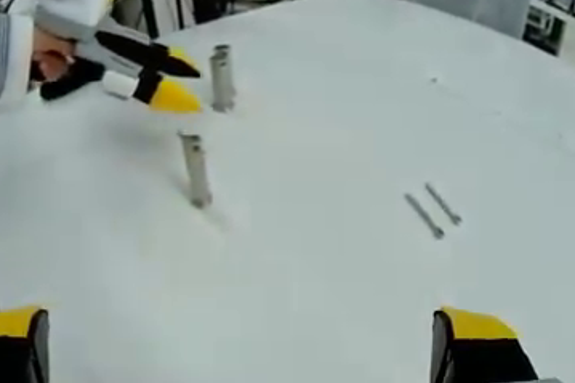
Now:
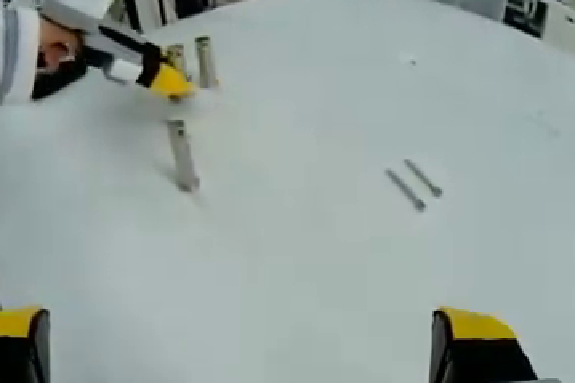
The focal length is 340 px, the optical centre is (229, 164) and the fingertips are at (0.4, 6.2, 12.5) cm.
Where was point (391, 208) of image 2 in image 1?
[408, 233]
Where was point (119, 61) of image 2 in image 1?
[111, 73]
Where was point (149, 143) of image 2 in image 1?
[162, 155]
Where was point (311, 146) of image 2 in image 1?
[329, 165]
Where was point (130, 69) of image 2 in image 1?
[124, 82]
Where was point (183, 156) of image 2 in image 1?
[197, 171]
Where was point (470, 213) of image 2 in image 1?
[487, 238]
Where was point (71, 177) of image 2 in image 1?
[78, 185]
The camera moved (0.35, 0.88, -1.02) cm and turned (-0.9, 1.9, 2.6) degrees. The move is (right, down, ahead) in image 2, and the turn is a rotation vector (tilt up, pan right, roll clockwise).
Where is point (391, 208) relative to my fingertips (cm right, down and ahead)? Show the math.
Same point in image 1: (408, 233)
Lens distortion: too large to triangulate
Depth by eye: about 25.0 cm
Right of the camera: about 13.0 cm
Down from the camera: about 3.5 cm
From the fingertips = (right, down, depth) - fingertips = (13.0, 3.5, 25.0) - (0.4, 6.2, 12.5) = (12.6, -2.7, 12.5) cm
Between the fingers? no
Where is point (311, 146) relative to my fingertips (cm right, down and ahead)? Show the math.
Same point in image 1: (329, 165)
Lens distortion: small
Without the rotation = (329, 165) rotated by (0.9, -1.9, -2.6) degrees = (317, 155)
Disparity in y = 155 - 146 = 9 px, too small to triangulate
Depth by eye: about 31.8 cm
Right of the camera = (x - centre x) * depth / focal length = (311 - 229) * 31.8 / 340 = 7.7 cm
Down from the camera = (y - centre y) * depth / focal length = (146 - 164) * 31.8 / 340 = -1.7 cm
From the fingertips = (right, down, depth) - fingertips = (7.7, -1.7, 31.8) - (0.4, 6.2, 12.5) = (7.3, -7.9, 19.3) cm
Between the fingers? no
